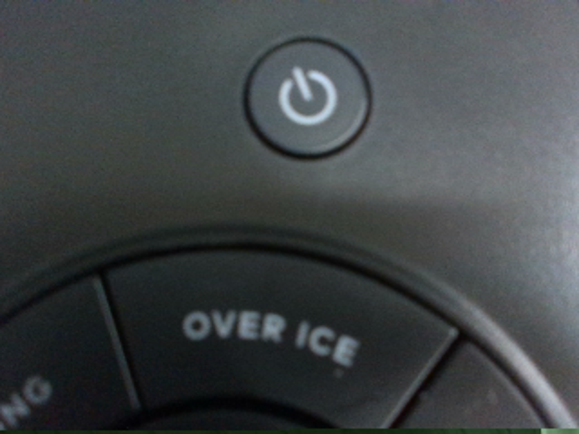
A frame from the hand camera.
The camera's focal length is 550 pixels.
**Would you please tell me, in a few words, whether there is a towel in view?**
No, there's no towel.

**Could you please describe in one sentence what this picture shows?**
A blurry close-up of a dark grey control panel shows a round power button above a curved row of wedge-shaped buttons, one of which is labelled "OVER ICE".

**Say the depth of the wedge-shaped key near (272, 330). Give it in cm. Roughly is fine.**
About 5 centimetres.

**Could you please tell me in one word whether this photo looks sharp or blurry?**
Blurry

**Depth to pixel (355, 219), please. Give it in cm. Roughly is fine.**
5 centimetres, roughly.

